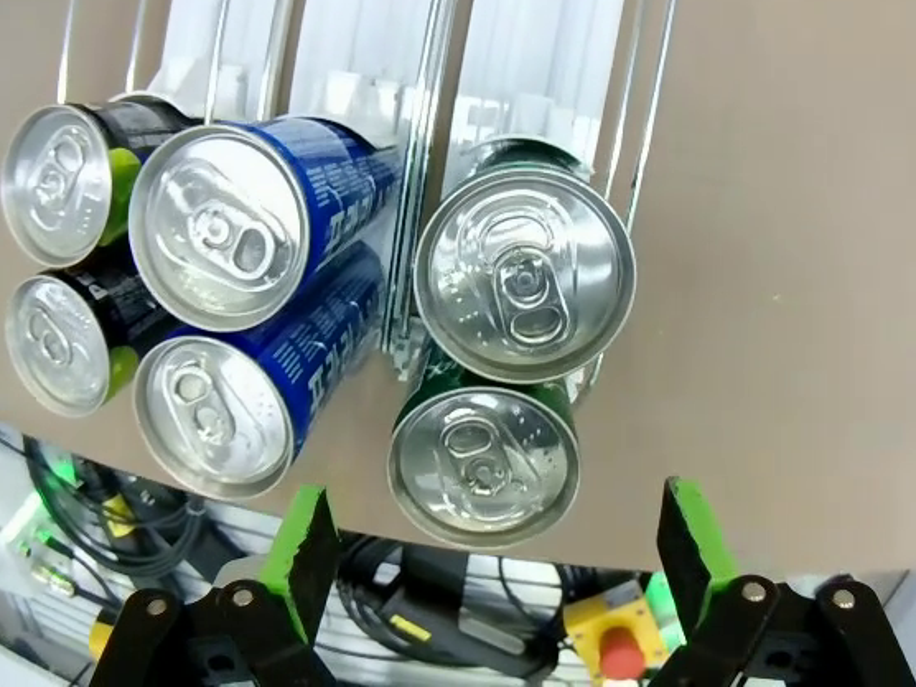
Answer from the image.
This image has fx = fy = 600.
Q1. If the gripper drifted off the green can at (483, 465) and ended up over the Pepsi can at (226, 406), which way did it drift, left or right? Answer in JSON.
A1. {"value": "left"}

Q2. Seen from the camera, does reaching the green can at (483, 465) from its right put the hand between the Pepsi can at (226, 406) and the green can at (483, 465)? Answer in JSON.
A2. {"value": "no"}

